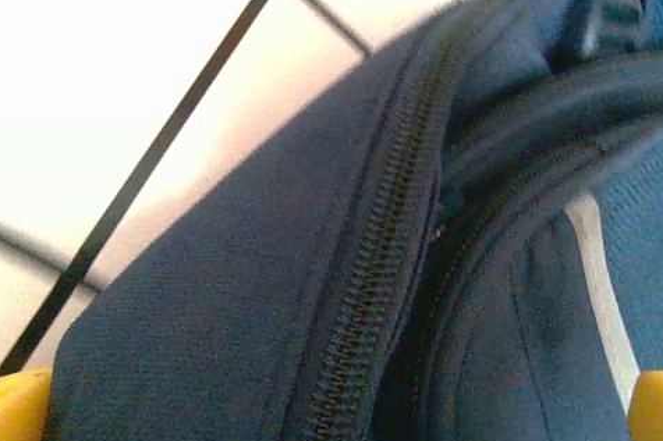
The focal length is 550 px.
[request] If this photo were printed on thin paper and viewed from the front, which side would the grey-white strip at (x=584, y=214) be on, right or left?
[reply] right
[request] A card covers exactly one half of the image, right or left. Which half must it be if the part of the backpack at (x=523, y=124) is hidden?
[reply] right
